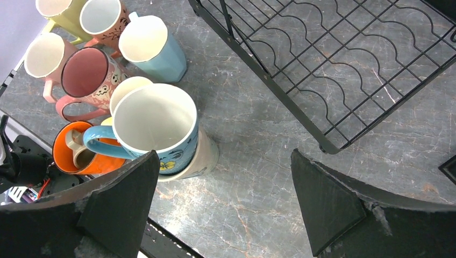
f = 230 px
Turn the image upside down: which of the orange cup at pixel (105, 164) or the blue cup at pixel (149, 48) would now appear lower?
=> the blue cup
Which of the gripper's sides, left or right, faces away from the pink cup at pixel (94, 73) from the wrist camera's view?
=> right
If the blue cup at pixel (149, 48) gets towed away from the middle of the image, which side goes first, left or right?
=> left
